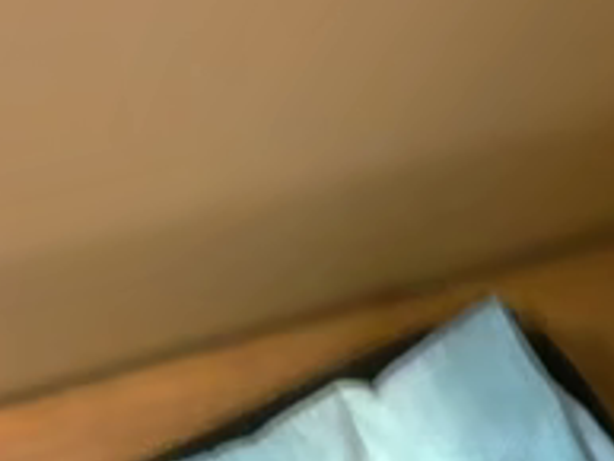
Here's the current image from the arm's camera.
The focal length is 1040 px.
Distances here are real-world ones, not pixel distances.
Q1. For the log: distance between the point at (x=392, y=100) and the point at (x=227, y=287)? No need to be exact.
A1. It comes to 16cm.

Q2. Does the point at (x=179, y=135) appear deeper in the image than the point at (x=227, y=287)?
A2. no

Q3. Next: the point at (x=297, y=341) or the point at (x=392, y=100), which is closer to the camera?
A3. The point at (x=392, y=100) is nearer the lens.

Q4. i need the depth for the point at (x=354, y=246)
No need to be exact.
A4. Depth: 60cm.

Q5. How far does the point at (x=208, y=370) lie from the point of view of this shot? No need to be exact.
A5. The camera is 63cm from the point at (x=208, y=370).

Q6. Could you check if the point at (x=434, y=189) is closer to the camera than 24cm?
A6. no

